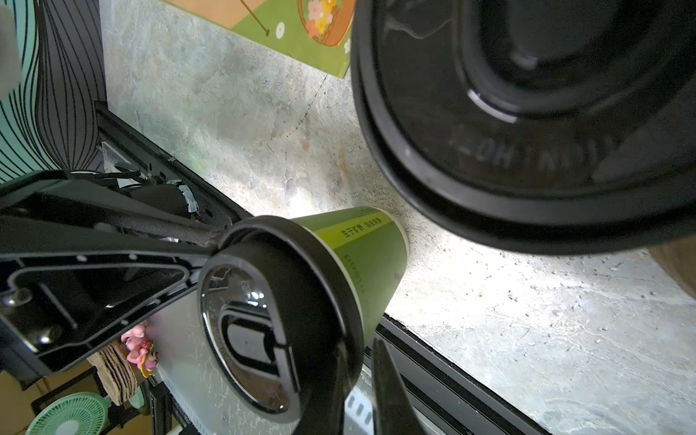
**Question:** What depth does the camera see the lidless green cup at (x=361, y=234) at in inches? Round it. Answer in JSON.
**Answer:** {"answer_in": 5}

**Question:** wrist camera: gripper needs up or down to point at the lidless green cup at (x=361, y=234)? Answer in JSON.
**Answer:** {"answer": "up"}

